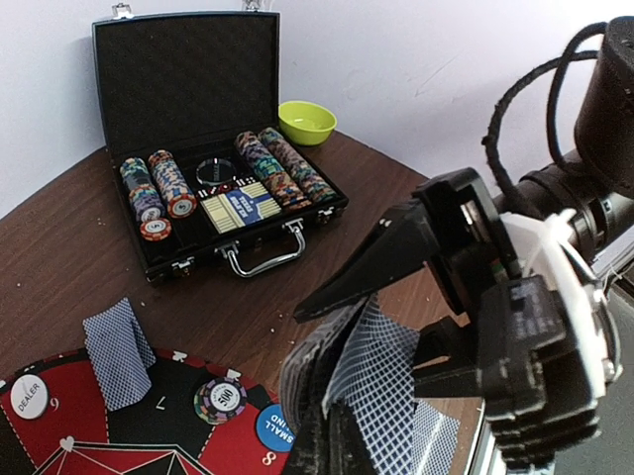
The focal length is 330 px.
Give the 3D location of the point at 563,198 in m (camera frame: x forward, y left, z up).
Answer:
(0.125, -0.108, 0.022)

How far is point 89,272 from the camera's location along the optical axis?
33.3 centimetres

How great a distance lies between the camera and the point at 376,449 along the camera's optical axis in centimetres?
9.7

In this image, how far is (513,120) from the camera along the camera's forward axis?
54.3 centimetres

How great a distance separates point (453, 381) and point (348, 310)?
0.195 feet

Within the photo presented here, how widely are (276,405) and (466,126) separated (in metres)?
0.592

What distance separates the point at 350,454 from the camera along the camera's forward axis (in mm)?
64

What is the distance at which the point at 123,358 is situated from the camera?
28.4 centimetres

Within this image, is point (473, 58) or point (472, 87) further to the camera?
point (472, 87)

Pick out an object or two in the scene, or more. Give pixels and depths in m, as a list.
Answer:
- striped chip (219, 399): 0.271 m

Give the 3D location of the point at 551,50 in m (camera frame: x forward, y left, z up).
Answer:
(0.428, -0.398, 0.348)

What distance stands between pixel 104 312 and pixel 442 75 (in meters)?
0.665

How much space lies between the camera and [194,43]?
1.327ft

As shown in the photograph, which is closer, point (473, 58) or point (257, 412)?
point (257, 412)

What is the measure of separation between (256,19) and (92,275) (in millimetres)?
448

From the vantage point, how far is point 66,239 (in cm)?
34.8

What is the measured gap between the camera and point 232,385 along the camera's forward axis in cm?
28.3

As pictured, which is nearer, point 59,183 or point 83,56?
point 83,56
